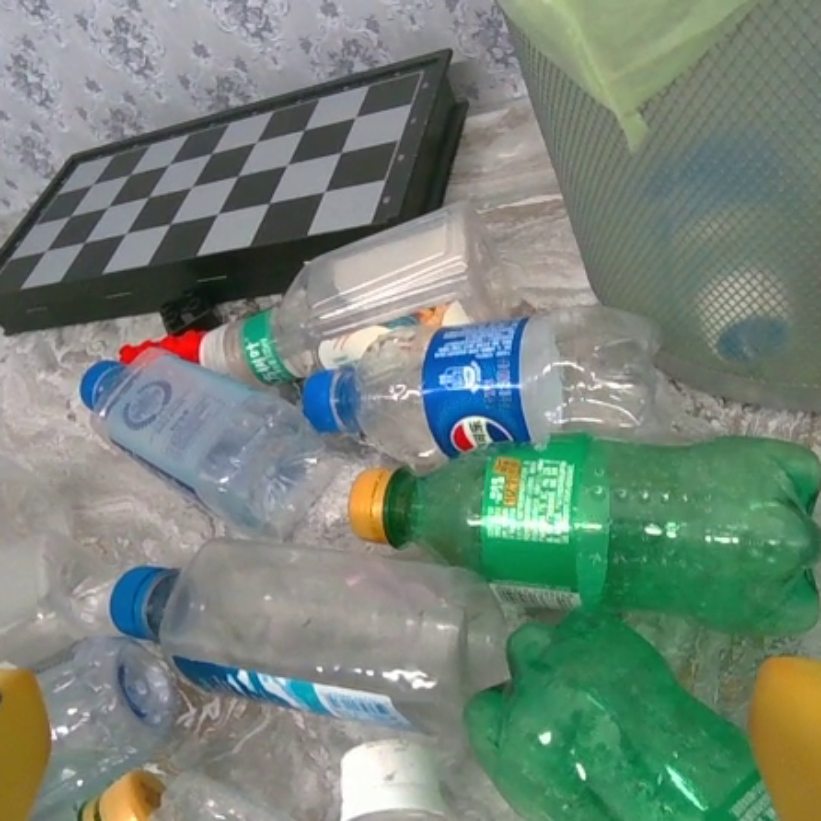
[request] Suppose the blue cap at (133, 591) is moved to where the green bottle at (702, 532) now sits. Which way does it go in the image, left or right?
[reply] right
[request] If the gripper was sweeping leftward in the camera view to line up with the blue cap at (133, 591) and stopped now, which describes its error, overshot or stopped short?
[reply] stopped short
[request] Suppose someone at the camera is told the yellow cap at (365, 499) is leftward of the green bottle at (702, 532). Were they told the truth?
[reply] yes
